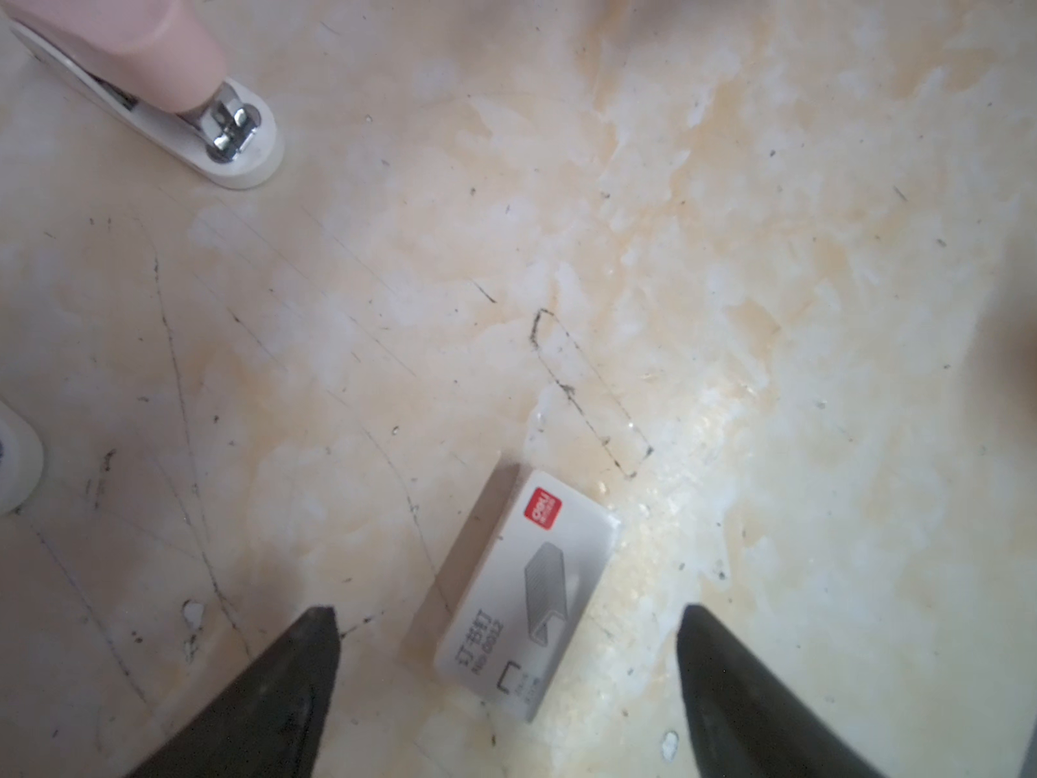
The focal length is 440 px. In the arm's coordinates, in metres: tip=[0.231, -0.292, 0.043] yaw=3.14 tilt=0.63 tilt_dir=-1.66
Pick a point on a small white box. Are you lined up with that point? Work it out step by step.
Small white box: pixel (554, 539)
Spot straight below the gripper: (495, 603)
Offset right in the picture ≈ 0.017 m
Offset up in the picture ≈ 0.015 m
Picture right, in the arm's axes = (cos(yaw), sin(yaw)) = (cos(3.14), sin(3.14)) = (-1.000, 0.002)
Picture up, in the arm's axes = (-sin(yaw), cos(yaw)) = (-0.002, -1.000)
Move = offset right × picture right + offset up × picture up = 0.017 × (-1.000, 0.002) + 0.015 × (-0.002, -1.000) = (-0.017, -0.015) m
New position = tip + move = (0.231, -0.292) + (-0.017, -0.015) = (0.214, -0.307) m
Distance to move = √((-0.017)² + (-0.015)²) = 0.023 m
Lined up (within 0.02 m)? 0.023 ≥ 0.02, so no
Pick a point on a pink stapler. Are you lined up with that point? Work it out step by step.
Pink stapler: pixel (135, 52)
Spot straight below the gripper: (495, 603)
Offset right in the picture ≈ -0.080 m
Offset up in the picture ≈ 0.118 m
Picture right, in the arm's axes = (cos(yaw), sin(yaw)) = (cos(3.14), sin(3.14)) = (-1.000, 0.002)
Picture up, in the arm's axes = (-sin(yaw), cos(yaw)) = (-0.002, -1.000)
Move = offset right × picture right + offset up × picture up = -0.080 × (-1.000, 0.002) + 0.118 × (-0.002, -1.000) = (0.080, -0.118) m
New position = tip + move = (0.231, -0.292) + (0.080, -0.118) = (0.311, -0.410) m
Distance to move = √(0.080² + (-0.118)²) = 0.143 m
Lined up (within 0.02 m)? 0.143 ≥ 0.02, so no
